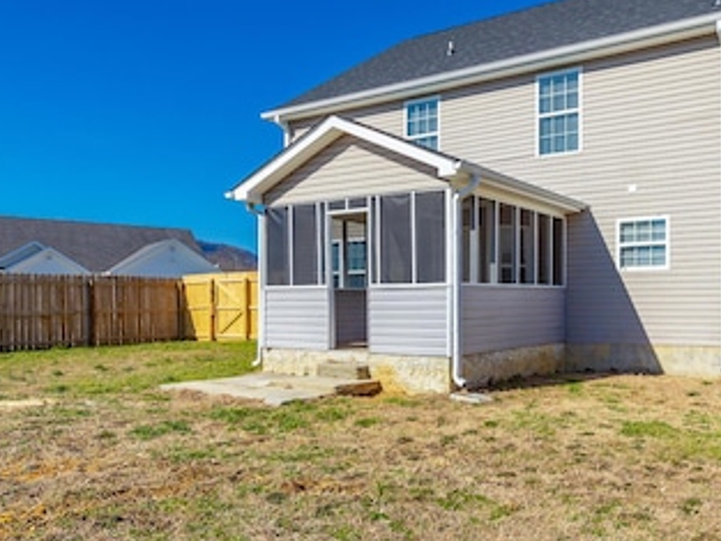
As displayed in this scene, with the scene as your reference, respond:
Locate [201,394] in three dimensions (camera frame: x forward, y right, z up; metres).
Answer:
(9.82, -2.22, -1.83)

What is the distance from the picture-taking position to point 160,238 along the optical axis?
4503 cm

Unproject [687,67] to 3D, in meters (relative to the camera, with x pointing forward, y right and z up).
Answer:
(10.62, 5.85, 3.65)

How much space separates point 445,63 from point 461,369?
781 centimetres

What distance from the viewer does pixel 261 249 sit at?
11.9 m

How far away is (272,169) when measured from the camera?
1132cm

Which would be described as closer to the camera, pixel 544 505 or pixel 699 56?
pixel 544 505

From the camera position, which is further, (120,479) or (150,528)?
(120,479)

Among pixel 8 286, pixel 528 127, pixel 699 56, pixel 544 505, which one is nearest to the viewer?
pixel 544 505

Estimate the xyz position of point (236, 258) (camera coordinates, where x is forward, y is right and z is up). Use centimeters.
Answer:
(6999, -1228, 111)

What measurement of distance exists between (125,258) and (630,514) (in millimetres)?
41523

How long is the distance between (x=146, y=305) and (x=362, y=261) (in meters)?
10.1

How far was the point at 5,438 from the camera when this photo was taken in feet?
23.9

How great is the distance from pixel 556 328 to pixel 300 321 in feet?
15.7

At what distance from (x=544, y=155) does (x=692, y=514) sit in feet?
31.3

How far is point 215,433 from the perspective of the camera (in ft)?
23.8

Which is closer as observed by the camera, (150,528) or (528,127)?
(150,528)

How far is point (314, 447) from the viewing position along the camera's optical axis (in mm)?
6473

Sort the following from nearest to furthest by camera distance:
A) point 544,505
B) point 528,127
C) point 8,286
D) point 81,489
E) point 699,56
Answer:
point 544,505
point 81,489
point 699,56
point 528,127
point 8,286

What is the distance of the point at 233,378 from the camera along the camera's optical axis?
11146mm

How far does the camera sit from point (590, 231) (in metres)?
11.8

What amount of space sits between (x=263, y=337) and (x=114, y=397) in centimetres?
265

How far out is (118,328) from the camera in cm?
2023
